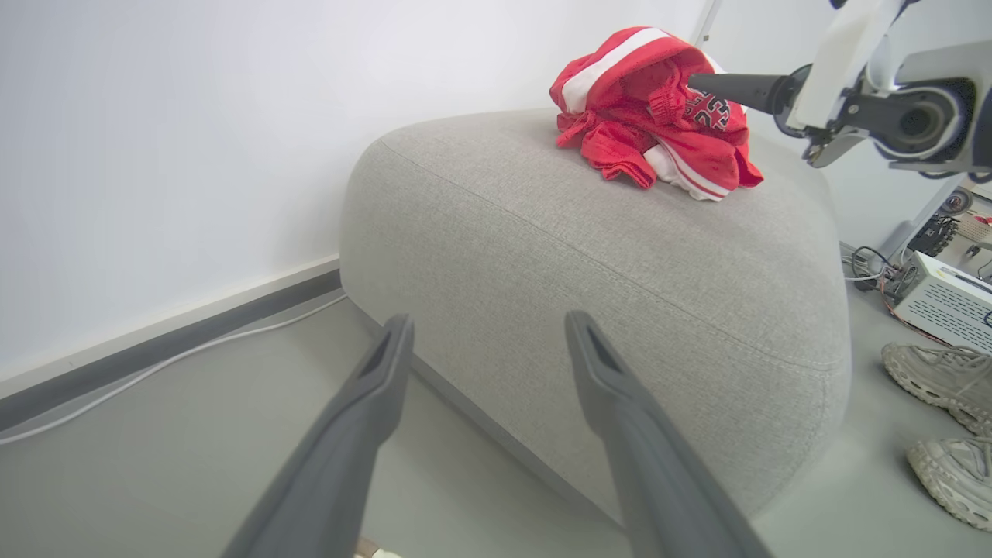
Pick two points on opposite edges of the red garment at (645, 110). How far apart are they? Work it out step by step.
Actual size ≈ 16.3 cm
Edge pixels: (623, 30), (665, 180)
Apparent size = √((665 − 623)² + (180 − 30)²) = 156 px
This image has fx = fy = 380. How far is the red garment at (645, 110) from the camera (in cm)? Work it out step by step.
Depth = focal length × actual size / apparent size = 380 × 16.3 / 156 = 39.7 cm
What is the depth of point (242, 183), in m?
0.51
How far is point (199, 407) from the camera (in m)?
0.48
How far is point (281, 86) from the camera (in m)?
0.47
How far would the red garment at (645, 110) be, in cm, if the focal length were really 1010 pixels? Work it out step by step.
Depth = focal length × actual size / apparent size = 1010 × 16.3 / 156 = 105.5 cm
